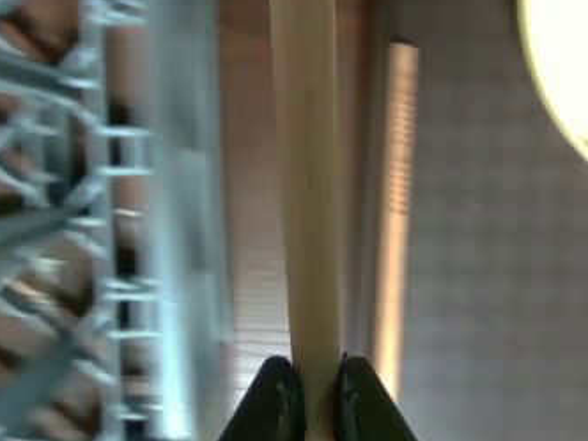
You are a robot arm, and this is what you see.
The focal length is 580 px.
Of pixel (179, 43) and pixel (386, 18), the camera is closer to pixel (179, 43).
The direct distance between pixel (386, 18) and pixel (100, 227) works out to 0.150 m.
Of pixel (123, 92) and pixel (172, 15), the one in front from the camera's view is pixel (172, 15).
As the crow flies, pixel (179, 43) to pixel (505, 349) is 0.195 m.
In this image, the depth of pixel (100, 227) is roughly 0.237 m.
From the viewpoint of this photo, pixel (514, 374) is 0.267 m away.
